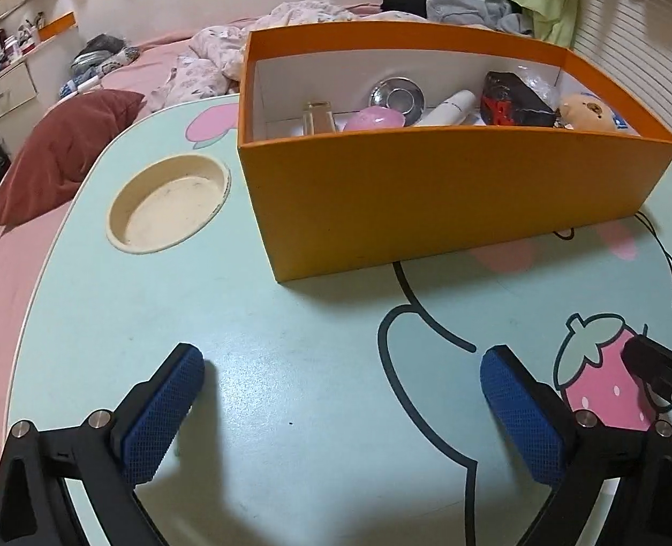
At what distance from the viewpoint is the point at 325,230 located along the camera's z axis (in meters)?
0.12

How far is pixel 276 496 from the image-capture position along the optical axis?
91 millimetres

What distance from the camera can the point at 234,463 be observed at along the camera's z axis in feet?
0.32

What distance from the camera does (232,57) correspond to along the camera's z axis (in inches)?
24.58

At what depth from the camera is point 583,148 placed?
0.317 feet

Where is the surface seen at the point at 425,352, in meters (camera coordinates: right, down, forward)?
(0.034, 0.030, 0.119)

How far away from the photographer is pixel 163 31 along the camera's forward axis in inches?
39.94

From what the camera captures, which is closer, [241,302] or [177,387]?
[177,387]

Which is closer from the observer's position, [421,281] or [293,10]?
[421,281]

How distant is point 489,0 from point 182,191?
1.31m

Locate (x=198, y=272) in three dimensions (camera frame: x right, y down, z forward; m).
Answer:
(-0.062, 0.000, 0.141)

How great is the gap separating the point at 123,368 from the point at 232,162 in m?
0.13

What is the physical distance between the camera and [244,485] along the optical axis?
92 mm

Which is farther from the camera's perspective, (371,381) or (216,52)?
(216,52)

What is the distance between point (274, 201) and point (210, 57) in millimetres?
844

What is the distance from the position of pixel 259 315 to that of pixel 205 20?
4.965ft

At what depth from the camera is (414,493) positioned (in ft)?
0.29

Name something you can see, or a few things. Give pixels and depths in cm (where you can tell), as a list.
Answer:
- mint cartoon-print table (289, 324): 12.7 cm
- orange box (449, 201): 11.2 cm
- round metal dish (395, 95): 19.5 cm
- white tube (449, 110): 18.9 cm
- dark red-and-black packet (511, 101): 16.1 cm
- red pillow (59, 152)
